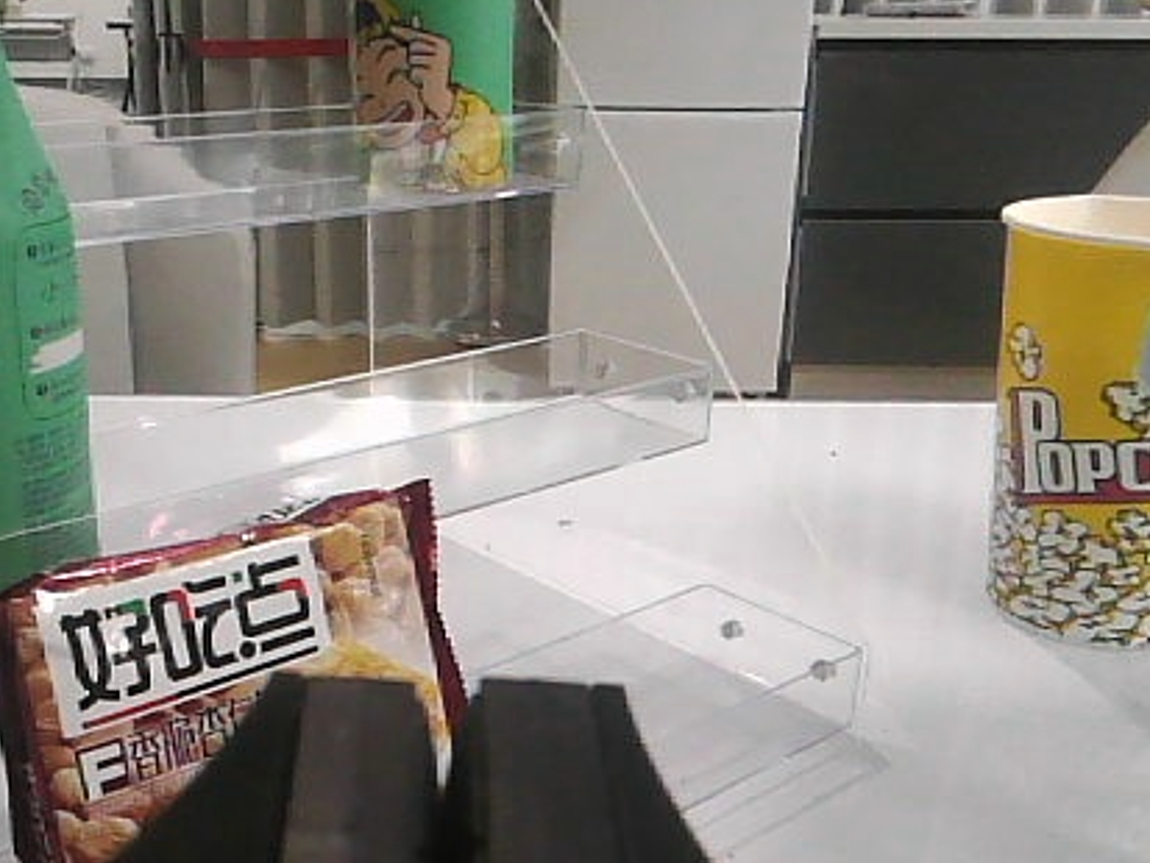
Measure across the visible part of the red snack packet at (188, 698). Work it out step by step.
Physical span ≈ 13.3 cm
Endpoints: (5, 747), (443, 630)
Span in pixels = √((443 − 5)² + (747 − 630)²) = 453 px
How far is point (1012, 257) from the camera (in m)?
0.573
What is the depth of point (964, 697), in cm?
54.9
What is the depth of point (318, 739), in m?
0.100
